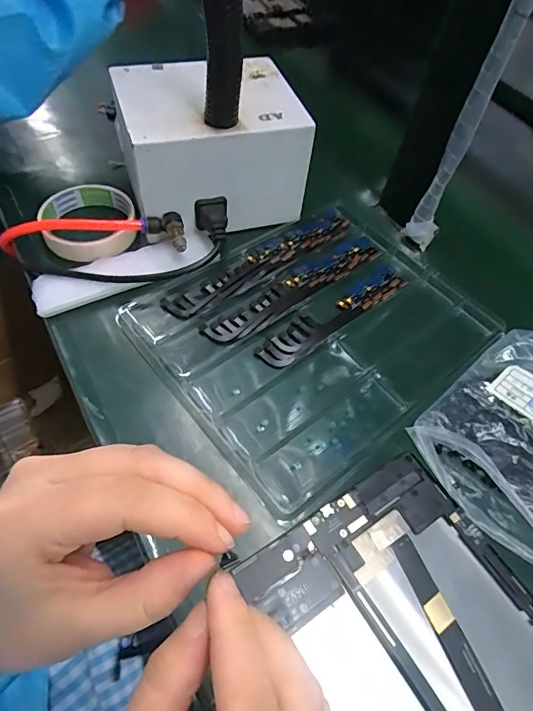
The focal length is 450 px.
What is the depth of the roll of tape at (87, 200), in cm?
42.6
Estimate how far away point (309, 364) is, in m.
0.39
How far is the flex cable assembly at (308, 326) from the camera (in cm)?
39.8
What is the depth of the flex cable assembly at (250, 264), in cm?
42.8
